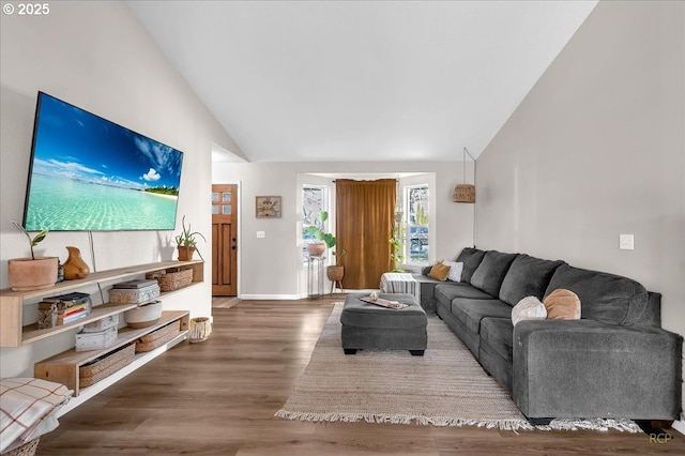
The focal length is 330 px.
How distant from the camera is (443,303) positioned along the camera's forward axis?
424cm

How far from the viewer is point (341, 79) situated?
380cm

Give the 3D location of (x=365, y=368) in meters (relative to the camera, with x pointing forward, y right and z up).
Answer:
(2.95, 0.20, -1.25)

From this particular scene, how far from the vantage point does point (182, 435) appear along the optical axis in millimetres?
2062

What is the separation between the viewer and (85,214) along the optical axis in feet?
7.82

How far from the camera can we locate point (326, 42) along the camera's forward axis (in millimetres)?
3297

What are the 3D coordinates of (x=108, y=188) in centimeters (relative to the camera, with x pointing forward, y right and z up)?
(258, -181, 30)

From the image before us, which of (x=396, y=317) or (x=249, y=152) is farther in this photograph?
(x=249, y=152)

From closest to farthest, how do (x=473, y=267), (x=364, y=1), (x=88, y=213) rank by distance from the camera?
(x=88, y=213) → (x=364, y=1) → (x=473, y=267)

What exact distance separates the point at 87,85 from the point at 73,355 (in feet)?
6.41

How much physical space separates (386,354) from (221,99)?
3530 mm

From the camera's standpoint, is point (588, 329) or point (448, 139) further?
point (448, 139)

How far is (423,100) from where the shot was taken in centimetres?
413

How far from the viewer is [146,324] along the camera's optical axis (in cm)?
290

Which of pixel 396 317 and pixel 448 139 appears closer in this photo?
pixel 396 317

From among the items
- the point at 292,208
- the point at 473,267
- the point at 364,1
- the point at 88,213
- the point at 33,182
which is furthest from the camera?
the point at 292,208

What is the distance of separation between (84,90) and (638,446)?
172 inches

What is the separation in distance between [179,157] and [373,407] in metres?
2.95

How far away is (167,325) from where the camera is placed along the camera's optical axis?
316 cm

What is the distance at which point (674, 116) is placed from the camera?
219cm

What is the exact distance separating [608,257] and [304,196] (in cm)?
463

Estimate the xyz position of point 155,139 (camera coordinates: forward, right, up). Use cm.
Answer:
(325, -182, 86)

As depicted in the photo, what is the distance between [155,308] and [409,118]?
12.2 ft
